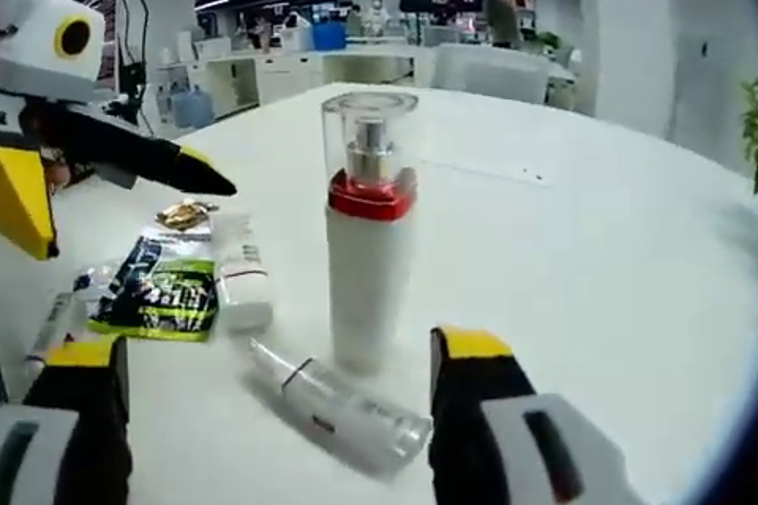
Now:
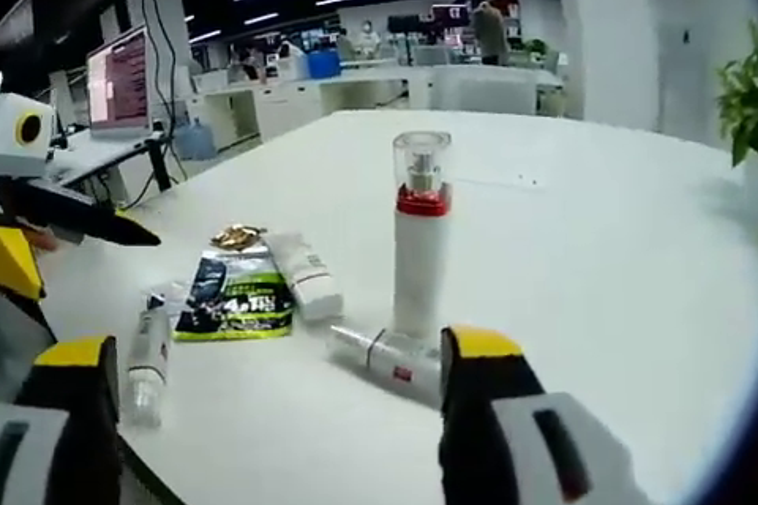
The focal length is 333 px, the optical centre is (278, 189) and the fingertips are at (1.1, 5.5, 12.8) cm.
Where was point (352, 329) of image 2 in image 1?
[276, 349]
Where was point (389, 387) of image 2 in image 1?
[306, 432]
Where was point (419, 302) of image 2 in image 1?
[363, 327]
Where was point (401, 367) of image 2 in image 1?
[320, 416]
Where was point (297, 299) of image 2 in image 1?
[220, 298]
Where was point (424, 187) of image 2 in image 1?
[371, 173]
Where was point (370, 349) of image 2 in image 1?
[288, 381]
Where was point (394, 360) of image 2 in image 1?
[313, 404]
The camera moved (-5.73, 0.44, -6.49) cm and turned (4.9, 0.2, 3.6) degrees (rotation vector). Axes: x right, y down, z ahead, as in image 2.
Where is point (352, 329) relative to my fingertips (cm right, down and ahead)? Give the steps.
Match in image 1: (276, 349)
Lens distortion: too large to triangulate
Depth ≈ 24.5 cm
Right of the camera ≈ 6.0 cm
Down from the camera ≈ 11.2 cm
From the fingertips = (right, down, depth) - fingertips = (6.0, 11.2, 24.5) - (1.1, 5.5, 12.8) = (4.9, 5.7, 11.7) cm
If I closed now, would that point be between the fingertips? no
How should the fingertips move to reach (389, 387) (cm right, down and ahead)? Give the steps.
Match in image 1: (306, 432)
Lens distortion: too large to triangulate
Depth ≈ 20.7 cm
Right of the camera ≈ 8.3 cm
Down from the camera ≈ 14.8 cm
From the fingertips = (right, down, depth) - fingertips = (8.3, 14.8, 20.7) - (1.1, 5.5, 12.8) = (7.2, 9.3, 7.9) cm
If I closed now, would that point be between the fingertips? no
